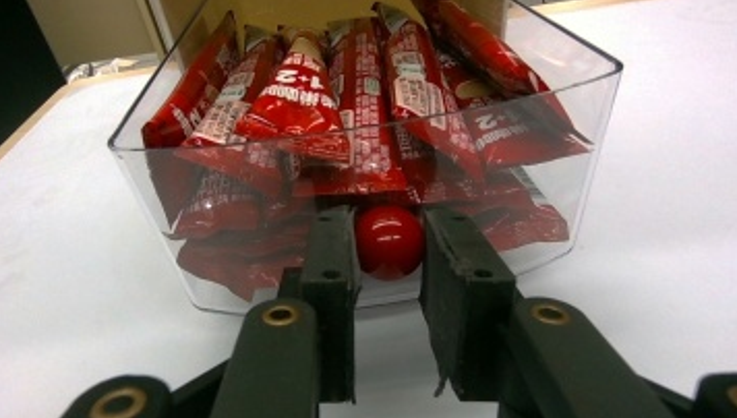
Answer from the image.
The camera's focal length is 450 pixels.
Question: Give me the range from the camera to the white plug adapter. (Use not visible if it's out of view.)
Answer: not visible

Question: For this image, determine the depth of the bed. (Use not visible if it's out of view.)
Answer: not visible

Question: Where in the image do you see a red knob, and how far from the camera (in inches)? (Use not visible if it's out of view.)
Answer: column 388, row 241, 3.8 in

